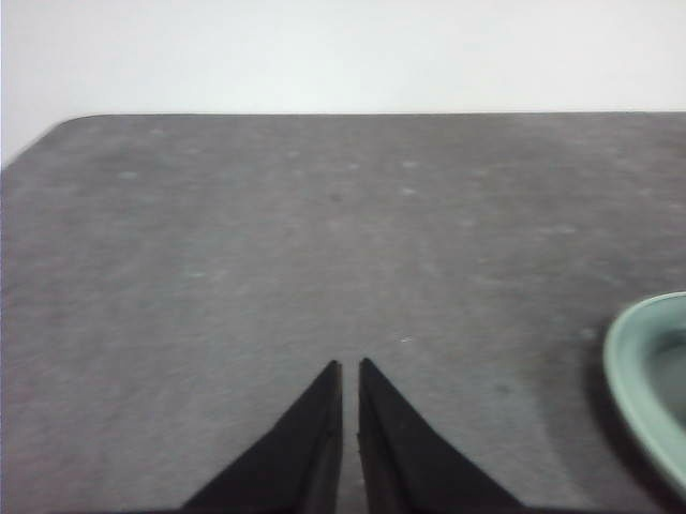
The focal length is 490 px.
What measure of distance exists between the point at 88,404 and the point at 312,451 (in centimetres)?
22.8

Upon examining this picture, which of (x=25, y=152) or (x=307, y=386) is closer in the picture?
(x=307, y=386)

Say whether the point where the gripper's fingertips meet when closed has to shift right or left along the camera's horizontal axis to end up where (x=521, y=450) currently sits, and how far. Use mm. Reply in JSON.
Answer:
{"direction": "right", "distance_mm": 84}

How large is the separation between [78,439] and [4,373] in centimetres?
7.6

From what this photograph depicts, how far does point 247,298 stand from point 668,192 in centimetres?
45.3

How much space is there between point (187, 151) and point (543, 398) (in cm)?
47.2

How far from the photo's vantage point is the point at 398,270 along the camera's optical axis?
14.84 inches

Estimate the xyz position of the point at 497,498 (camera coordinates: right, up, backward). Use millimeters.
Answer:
(21, -34, -69)

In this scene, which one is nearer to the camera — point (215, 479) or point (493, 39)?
point (215, 479)

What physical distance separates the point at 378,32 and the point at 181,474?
602 mm

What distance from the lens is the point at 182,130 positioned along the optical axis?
2.101 feet

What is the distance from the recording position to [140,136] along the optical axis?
0.613 meters

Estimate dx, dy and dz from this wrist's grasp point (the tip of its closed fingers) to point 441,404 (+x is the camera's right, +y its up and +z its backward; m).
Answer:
(0.048, -0.051, -0.144)

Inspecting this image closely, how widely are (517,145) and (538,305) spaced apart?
34.3 cm

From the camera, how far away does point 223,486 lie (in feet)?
0.237

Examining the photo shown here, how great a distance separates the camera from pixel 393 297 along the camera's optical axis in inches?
13.72

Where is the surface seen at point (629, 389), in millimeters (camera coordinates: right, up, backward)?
(147, -70, -259)

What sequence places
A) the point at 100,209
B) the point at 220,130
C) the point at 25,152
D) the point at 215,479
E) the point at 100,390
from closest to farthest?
the point at 215,479 < the point at 100,390 < the point at 100,209 < the point at 25,152 < the point at 220,130

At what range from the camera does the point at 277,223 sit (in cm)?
43.5

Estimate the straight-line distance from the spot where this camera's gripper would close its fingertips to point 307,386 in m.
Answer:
0.160

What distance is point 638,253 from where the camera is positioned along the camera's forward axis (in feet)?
1.339

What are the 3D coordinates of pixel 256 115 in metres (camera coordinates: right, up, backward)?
(-0.136, 0.206, -0.703)

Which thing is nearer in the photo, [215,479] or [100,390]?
[215,479]

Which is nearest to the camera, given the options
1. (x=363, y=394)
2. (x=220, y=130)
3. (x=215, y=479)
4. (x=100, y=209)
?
(x=215, y=479)

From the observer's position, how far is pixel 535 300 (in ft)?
1.145

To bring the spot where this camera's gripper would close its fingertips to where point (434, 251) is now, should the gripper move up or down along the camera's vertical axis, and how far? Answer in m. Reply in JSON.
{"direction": "up", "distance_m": 0.035}

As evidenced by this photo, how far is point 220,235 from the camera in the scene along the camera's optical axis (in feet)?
1.363
